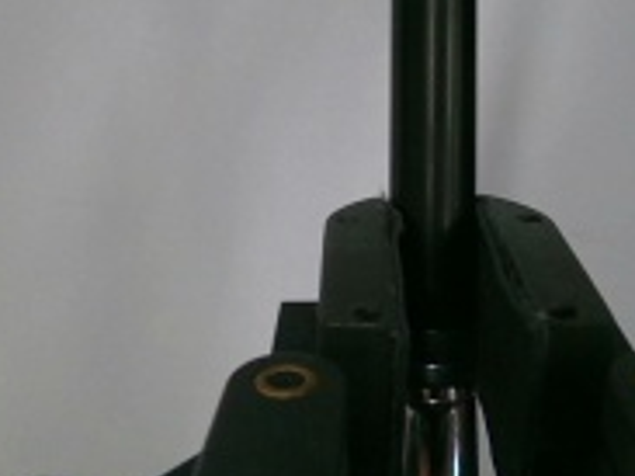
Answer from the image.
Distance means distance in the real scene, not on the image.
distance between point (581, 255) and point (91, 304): 129 millimeters
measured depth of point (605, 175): 200 millimeters
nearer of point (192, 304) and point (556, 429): point (556, 429)
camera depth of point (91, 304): 199 millimeters
